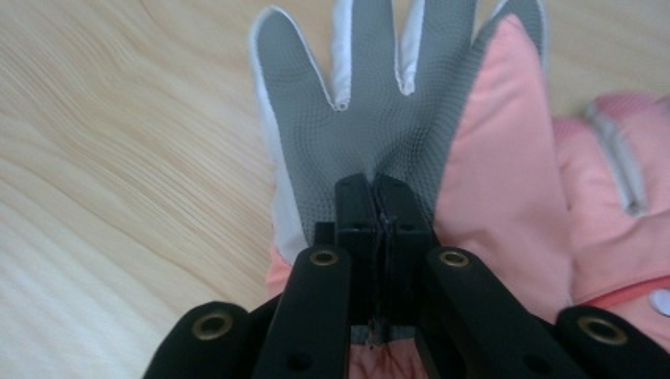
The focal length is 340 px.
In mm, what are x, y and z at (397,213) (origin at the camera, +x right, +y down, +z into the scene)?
(16, 6, 85)

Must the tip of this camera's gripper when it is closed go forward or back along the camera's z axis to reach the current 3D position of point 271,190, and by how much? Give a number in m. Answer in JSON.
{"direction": "forward", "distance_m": 0.041}

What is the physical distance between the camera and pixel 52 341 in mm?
128

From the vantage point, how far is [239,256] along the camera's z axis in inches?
5.57

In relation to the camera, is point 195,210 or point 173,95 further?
point 173,95

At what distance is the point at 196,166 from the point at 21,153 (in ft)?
0.267

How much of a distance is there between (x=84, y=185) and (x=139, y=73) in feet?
0.210

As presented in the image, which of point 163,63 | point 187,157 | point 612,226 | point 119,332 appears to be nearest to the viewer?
point 612,226

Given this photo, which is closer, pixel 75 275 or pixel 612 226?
pixel 612 226

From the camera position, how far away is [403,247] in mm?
78

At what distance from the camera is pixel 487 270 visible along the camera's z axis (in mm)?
68

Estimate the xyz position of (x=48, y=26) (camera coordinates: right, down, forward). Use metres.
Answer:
(-0.156, -0.090, 0.186)

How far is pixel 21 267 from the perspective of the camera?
0.452 ft

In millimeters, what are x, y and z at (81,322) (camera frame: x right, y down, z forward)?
(-97, 51, 130)

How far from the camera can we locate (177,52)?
0.596 ft

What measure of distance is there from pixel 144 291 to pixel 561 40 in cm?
24.6

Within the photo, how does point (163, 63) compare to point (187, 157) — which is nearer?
point (187, 157)

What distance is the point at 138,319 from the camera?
0.131 m

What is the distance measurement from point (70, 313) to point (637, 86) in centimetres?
28.8

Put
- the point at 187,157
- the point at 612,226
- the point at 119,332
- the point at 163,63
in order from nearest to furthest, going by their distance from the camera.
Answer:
1. the point at 612,226
2. the point at 119,332
3. the point at 187,157
4. the point at 163,63

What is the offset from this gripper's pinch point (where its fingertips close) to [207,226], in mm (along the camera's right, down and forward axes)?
(-63, 7, 34)

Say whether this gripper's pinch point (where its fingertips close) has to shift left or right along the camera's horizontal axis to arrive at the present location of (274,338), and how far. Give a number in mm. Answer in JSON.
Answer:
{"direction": "left", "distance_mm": 18}

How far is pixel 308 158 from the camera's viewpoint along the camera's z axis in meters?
0.126

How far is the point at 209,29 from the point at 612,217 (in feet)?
0.658

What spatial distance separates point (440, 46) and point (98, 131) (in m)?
0.167

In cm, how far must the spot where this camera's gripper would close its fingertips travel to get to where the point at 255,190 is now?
6.0

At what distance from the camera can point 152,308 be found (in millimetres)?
133
